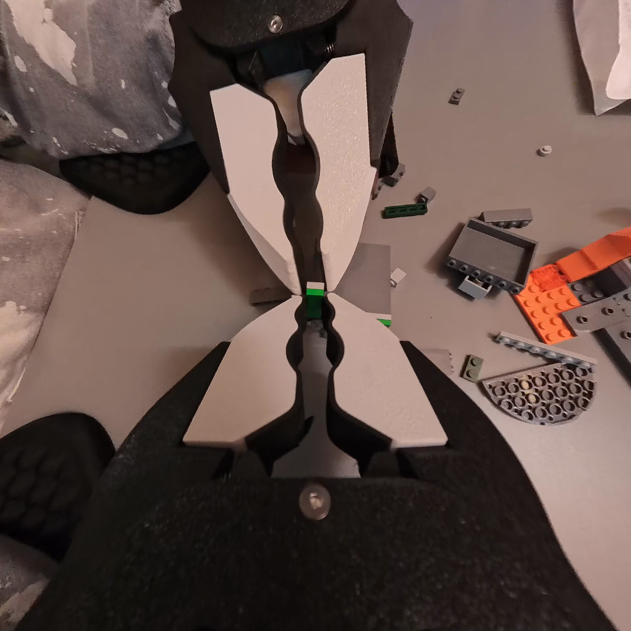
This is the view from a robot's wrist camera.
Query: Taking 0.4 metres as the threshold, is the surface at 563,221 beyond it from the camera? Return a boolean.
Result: False
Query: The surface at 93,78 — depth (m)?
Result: 0.203 metres
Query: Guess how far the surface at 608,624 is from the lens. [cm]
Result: 4.0 centimetres
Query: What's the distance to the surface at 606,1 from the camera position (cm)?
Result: 22.3 centimetres
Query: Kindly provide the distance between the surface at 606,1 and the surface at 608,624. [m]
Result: 0.413 metres
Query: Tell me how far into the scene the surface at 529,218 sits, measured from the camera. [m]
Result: 0.188 metres
